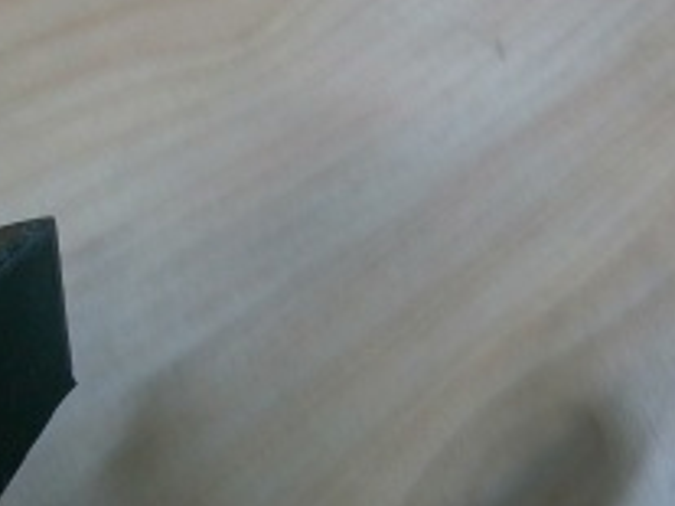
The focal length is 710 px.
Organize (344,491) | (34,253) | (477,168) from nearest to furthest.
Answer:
(34,253) → (344,491) → (477,168)

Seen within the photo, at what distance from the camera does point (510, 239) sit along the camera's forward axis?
125mm

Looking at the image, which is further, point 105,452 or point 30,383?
point 105,452

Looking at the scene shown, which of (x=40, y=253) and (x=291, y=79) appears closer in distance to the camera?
(x=40, y=253)

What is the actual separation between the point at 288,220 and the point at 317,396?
32 millimetres

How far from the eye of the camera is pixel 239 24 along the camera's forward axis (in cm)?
14.3

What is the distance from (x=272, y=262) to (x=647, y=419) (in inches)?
2.60

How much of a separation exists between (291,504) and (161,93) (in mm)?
79

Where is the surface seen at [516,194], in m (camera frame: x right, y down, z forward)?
(0.032, -0.011, 0.129)

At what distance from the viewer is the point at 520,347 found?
0.118 metres

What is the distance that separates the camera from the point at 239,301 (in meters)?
0.120

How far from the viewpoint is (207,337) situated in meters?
0.118

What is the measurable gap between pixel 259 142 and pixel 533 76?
55 millimetres

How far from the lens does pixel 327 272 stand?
0.123 metres

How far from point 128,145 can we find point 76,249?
0.073 ft

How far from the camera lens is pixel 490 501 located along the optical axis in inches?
4.30

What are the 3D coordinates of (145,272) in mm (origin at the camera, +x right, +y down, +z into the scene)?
(-33, 3, 122)

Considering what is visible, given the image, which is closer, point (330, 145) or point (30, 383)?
point (30, 383)

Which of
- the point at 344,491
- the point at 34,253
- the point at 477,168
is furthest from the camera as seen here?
the point at 477,168

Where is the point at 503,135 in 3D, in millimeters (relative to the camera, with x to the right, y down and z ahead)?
(31, -22, 133)

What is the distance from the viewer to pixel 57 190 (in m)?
0.128

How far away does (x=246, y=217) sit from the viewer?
0.126m
